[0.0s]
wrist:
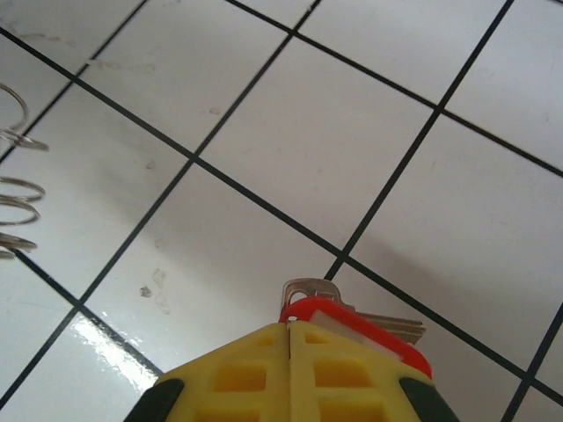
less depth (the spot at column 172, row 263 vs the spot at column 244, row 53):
spot at column 172, row 263
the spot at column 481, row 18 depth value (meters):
0.206
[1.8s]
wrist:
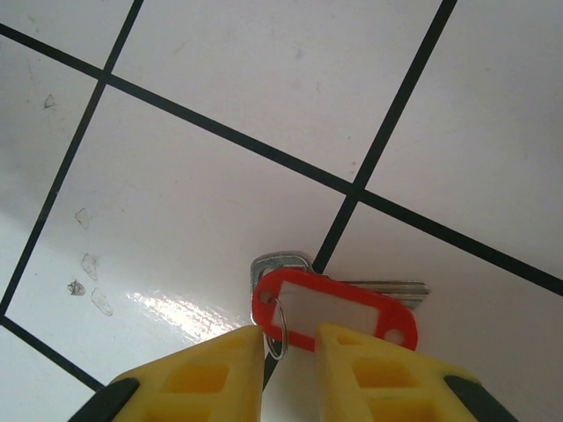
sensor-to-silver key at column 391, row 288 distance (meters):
0.102
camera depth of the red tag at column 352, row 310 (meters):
0.103
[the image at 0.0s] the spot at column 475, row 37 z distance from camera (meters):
0.203
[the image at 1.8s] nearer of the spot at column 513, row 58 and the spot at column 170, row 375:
spot at column 170, row 375
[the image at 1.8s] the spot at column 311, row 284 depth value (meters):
0.106
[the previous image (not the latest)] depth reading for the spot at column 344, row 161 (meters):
0.190
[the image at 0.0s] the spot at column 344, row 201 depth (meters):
0.185
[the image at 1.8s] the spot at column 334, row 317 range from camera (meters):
0.104
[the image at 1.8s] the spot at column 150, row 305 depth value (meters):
0.118
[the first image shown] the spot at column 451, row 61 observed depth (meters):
0.201
